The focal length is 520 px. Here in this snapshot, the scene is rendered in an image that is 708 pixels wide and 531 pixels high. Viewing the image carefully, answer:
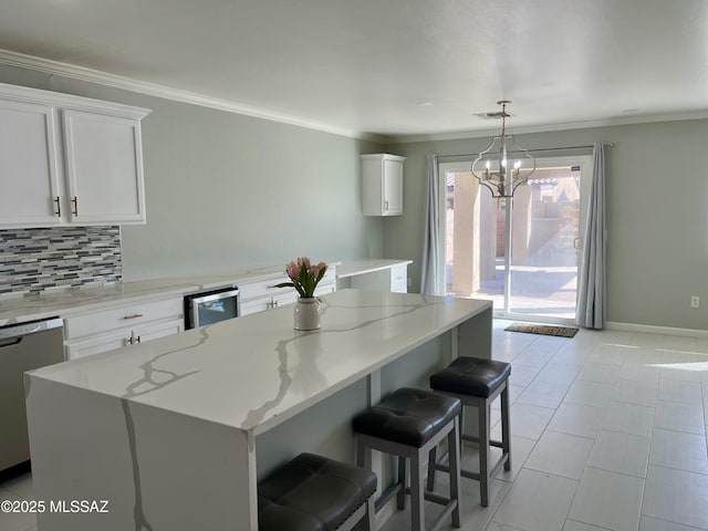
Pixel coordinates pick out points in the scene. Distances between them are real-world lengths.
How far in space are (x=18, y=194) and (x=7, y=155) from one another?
8.8 inches

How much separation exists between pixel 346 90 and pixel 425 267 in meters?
3.46

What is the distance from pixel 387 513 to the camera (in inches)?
98.6

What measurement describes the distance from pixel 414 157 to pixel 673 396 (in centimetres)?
452

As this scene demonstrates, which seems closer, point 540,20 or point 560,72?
point 540,20

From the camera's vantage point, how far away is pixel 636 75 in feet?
13.1

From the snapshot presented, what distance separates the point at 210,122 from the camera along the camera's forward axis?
4668 millimetres

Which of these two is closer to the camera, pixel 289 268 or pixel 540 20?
pixel 289 268

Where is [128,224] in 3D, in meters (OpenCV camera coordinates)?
(-1.58, -0.29, 3.65)

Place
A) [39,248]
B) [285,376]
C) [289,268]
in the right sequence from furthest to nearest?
[39,248]
[289,268]
[285,376]

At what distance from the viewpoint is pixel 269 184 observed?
212 inches

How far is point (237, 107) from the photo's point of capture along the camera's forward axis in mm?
4887

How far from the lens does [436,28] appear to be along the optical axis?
9.41 ft

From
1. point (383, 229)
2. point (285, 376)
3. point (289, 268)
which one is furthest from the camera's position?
point (383, 229)

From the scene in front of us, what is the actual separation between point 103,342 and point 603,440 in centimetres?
317

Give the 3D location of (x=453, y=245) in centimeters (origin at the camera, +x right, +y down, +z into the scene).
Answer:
(141, -29, 741)

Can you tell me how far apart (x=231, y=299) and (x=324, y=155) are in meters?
2.76

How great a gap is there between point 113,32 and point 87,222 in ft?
3.91

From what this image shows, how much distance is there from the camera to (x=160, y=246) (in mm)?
4266

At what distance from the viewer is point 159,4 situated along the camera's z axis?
2523 mm

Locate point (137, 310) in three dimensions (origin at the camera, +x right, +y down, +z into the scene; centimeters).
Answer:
(-138, 29, 332)

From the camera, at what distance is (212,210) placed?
15.6 feet

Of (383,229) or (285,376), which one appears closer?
(285,376)
